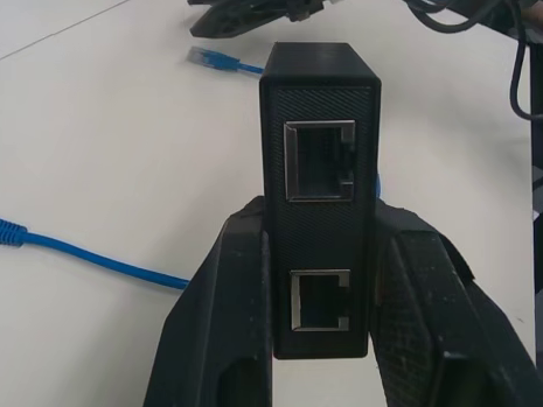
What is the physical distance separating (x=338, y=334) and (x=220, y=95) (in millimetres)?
272

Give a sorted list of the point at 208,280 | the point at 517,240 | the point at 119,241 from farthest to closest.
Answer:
the point at 517,240 > the point at 119,241 > the point at 208,280

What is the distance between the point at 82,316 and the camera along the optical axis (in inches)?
8.10

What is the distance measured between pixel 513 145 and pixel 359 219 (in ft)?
1.25

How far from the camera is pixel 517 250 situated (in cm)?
33.3

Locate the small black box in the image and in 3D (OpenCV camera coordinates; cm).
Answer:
[318, 197], at (0.8, -0.1, 7.8)

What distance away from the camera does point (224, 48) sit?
1.220 ft

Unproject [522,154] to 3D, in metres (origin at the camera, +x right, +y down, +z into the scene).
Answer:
(0.220, -0.043, 0.397)

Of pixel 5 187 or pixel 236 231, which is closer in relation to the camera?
pixel 236 231

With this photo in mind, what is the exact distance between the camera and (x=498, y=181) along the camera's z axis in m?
0.37

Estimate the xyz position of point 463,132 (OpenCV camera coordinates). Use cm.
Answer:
(16.7, -6.2, 39.5)

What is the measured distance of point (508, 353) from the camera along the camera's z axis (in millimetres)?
60

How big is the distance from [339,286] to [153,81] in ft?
0.91

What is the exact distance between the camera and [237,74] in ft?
1.17

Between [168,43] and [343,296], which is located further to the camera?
[168,43]

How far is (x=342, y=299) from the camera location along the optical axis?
0.279 ft

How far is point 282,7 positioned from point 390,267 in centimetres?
27.9

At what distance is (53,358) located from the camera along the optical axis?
19.3 centimetres
